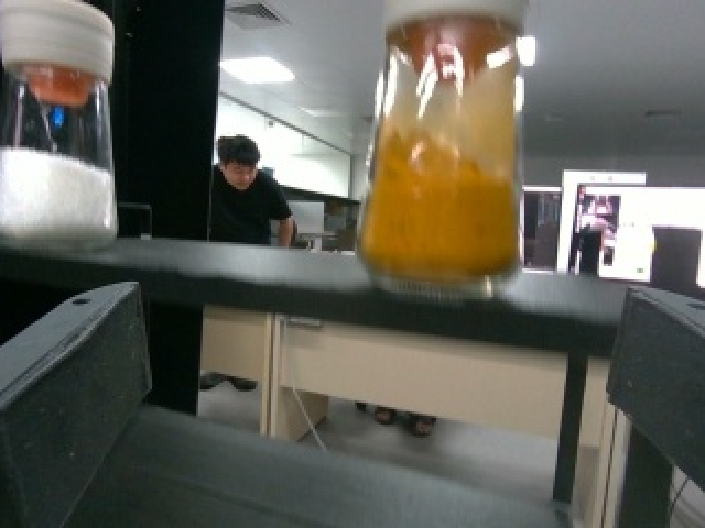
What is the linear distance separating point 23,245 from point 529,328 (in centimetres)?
25.2

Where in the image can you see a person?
[245, 199]

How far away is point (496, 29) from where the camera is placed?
0.703 feet

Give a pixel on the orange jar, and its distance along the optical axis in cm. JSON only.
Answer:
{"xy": [439, 155], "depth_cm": 21.0}

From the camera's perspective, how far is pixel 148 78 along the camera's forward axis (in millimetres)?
1370

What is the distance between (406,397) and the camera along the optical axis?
64.53 inches

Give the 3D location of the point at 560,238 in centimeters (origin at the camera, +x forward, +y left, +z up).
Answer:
(169.0, -71.9, 8.8)

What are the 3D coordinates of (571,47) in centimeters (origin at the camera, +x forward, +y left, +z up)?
(336.1, -151.1, 150.1)

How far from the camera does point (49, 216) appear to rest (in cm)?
24.1

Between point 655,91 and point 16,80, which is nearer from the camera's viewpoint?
point 16,80

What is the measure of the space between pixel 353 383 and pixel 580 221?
953mm

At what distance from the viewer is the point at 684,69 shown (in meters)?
3.516

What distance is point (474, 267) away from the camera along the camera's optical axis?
0.697 ft

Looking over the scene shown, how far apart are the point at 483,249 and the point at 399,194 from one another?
1.74 inches

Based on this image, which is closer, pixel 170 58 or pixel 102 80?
pixel 102 80

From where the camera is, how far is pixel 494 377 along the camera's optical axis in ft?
5.163

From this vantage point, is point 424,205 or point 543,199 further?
point 543,199

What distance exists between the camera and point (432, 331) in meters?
0.200

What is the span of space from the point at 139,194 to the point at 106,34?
1251mm
